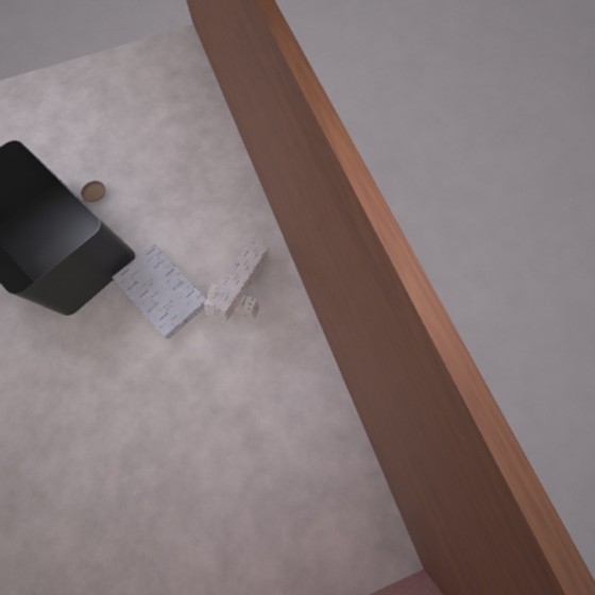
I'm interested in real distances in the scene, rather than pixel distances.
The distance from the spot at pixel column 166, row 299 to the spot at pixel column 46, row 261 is 353 mm.
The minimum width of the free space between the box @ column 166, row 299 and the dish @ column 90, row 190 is 227 mm.
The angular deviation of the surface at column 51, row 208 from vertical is 90°.
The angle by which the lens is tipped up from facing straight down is 19°.
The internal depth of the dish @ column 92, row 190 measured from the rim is 8 mm.
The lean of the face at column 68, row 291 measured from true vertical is 0°.
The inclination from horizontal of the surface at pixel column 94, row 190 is 2°.
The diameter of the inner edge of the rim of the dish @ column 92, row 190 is 63 mm.
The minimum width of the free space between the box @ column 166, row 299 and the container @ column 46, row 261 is 12 mm.
